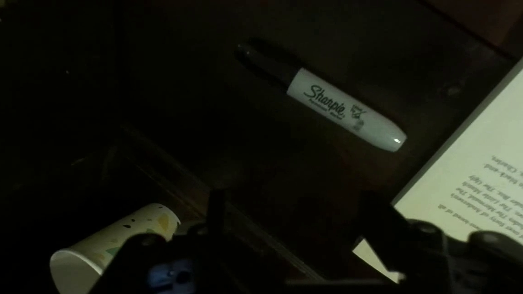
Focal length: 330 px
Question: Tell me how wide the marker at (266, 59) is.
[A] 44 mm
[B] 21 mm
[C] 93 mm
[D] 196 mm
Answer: [B]

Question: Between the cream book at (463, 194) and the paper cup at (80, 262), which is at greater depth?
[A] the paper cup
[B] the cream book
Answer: [A]

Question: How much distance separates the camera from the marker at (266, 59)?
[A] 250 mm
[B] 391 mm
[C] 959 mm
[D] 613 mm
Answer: [A]

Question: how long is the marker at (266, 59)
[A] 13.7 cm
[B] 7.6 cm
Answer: [A]

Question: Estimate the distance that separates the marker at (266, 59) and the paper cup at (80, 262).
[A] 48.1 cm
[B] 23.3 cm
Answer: [B]

